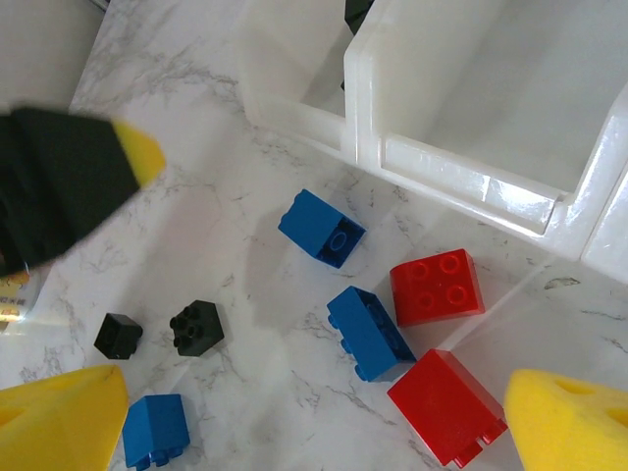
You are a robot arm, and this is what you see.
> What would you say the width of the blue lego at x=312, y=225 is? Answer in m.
0.031 metres
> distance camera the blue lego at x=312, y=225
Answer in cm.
23.8 centimetres
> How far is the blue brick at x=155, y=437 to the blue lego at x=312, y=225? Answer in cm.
18.4 centimetres
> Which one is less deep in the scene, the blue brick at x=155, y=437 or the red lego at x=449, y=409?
the red lego
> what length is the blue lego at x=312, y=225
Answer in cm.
4.8 centimetres
